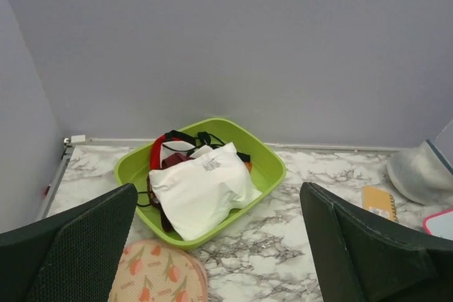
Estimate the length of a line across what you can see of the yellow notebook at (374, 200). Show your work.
Real size ≈ 8.6 cm
Opposite edges: (363, 196), (395, 208)
Size in the image = √((395 - 363)² + (208 - 196)²) = 34 px
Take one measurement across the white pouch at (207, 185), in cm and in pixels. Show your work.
Real size ≈ 21.4 cm
Opposite edges: (163, 210), (244, 165)
Size in the image = √((244 - 163)² + (210 - 165)²) = 93 px
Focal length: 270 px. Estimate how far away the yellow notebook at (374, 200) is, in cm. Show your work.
Distance from the camera = focal length × real size / size in the image = 270 × 8.6 / 34 = 68.3 cm
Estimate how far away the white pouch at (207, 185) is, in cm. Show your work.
Distance from the camera = focal length × real size / size in the image = 270 × 21.4 / 93 = 62.1 cm
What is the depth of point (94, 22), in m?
0.561
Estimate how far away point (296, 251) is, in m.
0.601
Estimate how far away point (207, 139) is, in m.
0.746
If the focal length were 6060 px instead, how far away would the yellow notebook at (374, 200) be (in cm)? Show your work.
Distance from the camera = focal length × real size / size in the image = 6060 × 8.6 / 34 = 1532.8 cm
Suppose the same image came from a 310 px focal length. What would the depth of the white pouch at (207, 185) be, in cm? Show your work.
Distance from the camera = focal length × real size / size in the image = 310 × 21.4 / 93 = 71.3 cm
